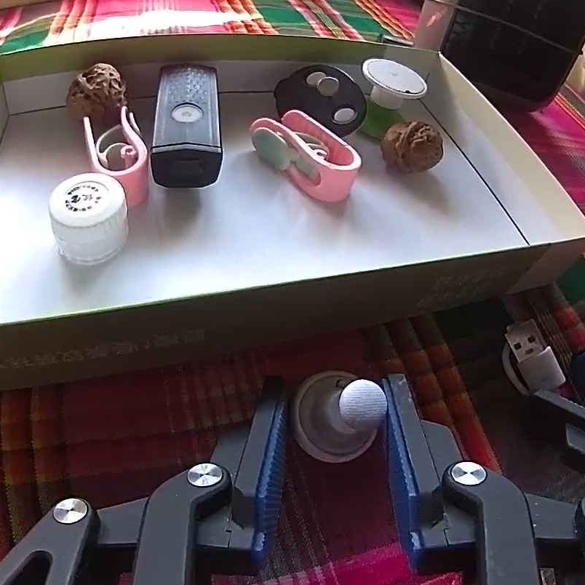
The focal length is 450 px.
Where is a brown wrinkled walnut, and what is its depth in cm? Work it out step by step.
Location: (411, 148)
Endpoints: (380, 147), (443, 147)
Apparent size = 443 - 380 = 63 px
Actual size ≈ 2.9 cm
Distance = focal length · actual size / apparent size = 450 · 2.9 / 63 = 20.7 cm
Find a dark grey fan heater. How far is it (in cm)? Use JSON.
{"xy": [515, 6], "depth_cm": 23.4}
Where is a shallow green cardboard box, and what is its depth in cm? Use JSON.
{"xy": [188, 348], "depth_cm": 11.9}
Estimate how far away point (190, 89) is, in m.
0.173
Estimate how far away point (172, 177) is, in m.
0.160
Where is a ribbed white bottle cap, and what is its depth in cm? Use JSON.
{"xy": [87, 217], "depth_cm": 12.5}
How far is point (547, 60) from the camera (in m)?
0.259
